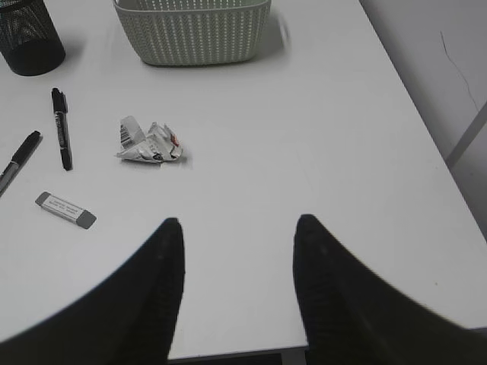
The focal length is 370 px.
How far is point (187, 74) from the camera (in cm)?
50.3
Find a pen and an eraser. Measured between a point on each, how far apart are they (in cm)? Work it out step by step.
Pen: at (61, 127), depth ≈ 43.4 cm
Eraser: at (65, 210), depth ≈ 36.3 cm
Gap across the image ≈ 9.6 cm
Depth gap = 43.4 - 36.3 = 7.1 cm
Total distance = sqrt(gap across the image^2 + depth gap^2) = sqrt(9.6^2 + 7.1^2) = 11.9 cm
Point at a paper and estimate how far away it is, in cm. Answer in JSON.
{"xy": [150, 143], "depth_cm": 41.1}
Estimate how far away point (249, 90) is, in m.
0.48
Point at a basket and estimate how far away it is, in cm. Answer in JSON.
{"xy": [194, 30], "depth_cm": 46.1}
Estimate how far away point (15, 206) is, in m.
0.38
